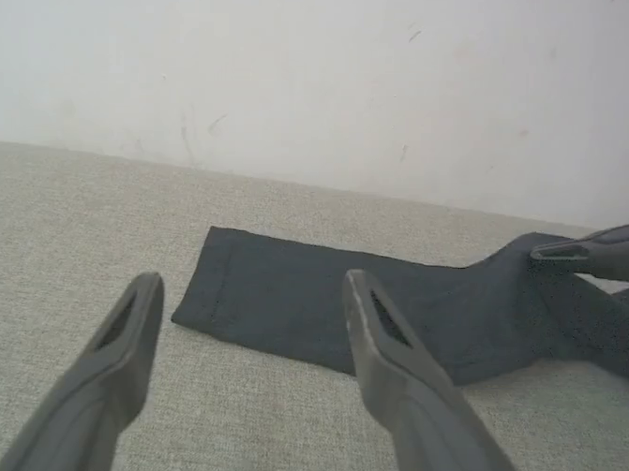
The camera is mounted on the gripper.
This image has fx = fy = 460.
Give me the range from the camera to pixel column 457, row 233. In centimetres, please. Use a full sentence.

Pixel column 457, row 233 is at a depth of 39.3 cm.

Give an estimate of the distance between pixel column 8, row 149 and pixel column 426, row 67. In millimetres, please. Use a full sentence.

As the crow flies, pixel column 8, row 149 to pixel column 426, row 67 is 427 mm.

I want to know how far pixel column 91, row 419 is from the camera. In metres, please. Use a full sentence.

The camera is separated from pixel column 91, row 419 by 0.066 m.

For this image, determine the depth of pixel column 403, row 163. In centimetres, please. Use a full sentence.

The camera is separated from pixel column 403, row 163 by 57.4 cm.

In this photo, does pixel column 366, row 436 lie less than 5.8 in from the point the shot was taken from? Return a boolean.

false

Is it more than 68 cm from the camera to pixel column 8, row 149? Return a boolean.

false

